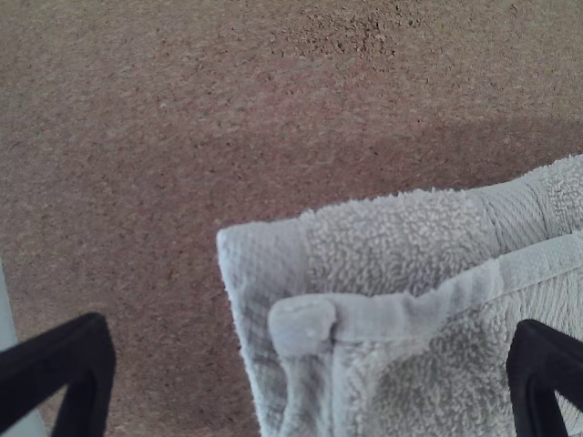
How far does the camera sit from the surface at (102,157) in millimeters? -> The picture puts the surface at (102,157) at a depth of 138 mm.
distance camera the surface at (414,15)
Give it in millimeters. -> The picture puts the surface at (414,15) at a depth of 150 mm.
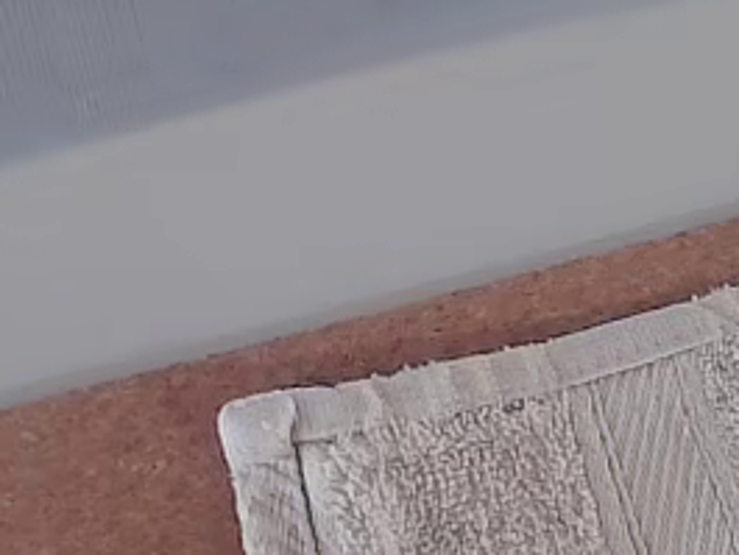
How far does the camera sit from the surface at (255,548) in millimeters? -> The picture puts the surface at (255,548) at a depth of 260 mm.
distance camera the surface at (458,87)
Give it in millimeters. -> The picture puts the surface at (458,87) at a depth of 297 mm.
